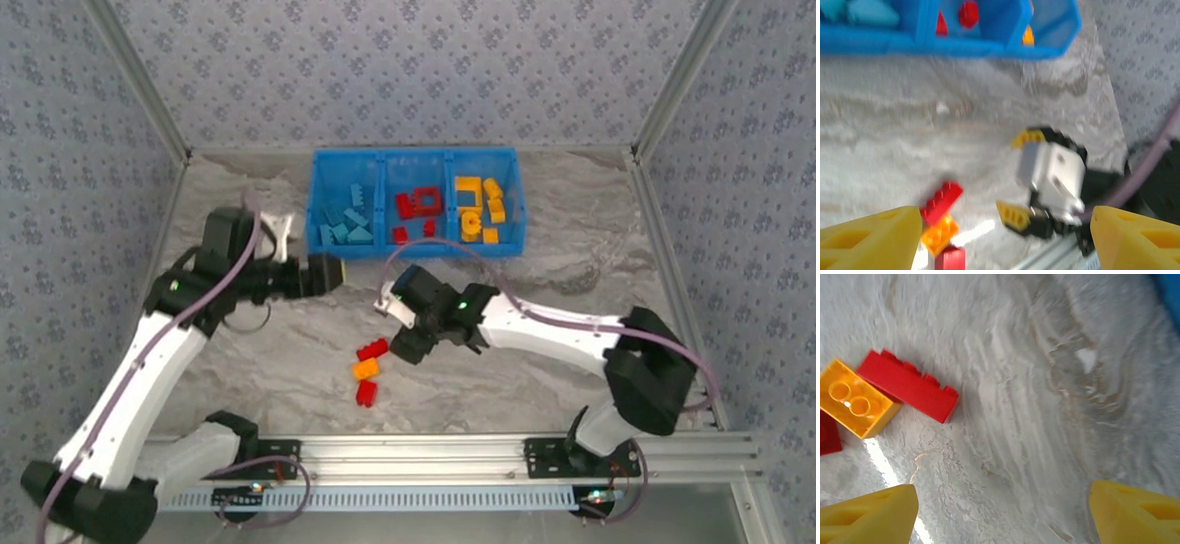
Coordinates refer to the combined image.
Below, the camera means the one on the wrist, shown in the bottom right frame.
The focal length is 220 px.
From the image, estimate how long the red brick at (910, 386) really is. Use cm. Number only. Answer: 6.5
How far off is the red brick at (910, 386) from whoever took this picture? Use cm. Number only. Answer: 14.0
